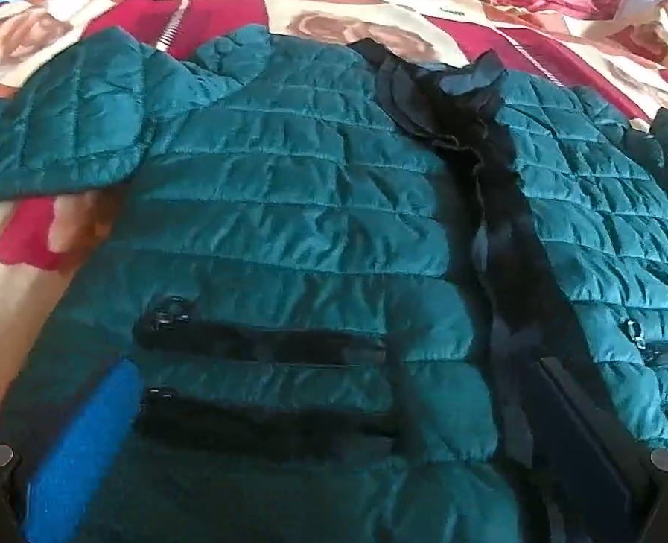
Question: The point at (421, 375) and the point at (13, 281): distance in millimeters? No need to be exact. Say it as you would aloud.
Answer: two hundred thirty-four millimetres

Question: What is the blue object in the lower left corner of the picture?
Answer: It is the blue pad of a gripper finger.

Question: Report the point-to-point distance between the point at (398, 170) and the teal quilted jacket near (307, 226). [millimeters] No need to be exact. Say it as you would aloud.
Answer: eighty-four millimetres

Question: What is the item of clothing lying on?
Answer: A patterned fabric cover

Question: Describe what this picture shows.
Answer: A teal quilted jacket with black trim and zips is spread out on a red, cream and brown patterned cloth, with gripper fingers showing at the lower edges.

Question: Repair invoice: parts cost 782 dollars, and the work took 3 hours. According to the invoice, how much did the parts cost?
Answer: The parts cost 782 dollars.

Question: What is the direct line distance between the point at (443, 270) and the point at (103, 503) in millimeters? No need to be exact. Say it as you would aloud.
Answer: one hundred eighty-nine millimetres

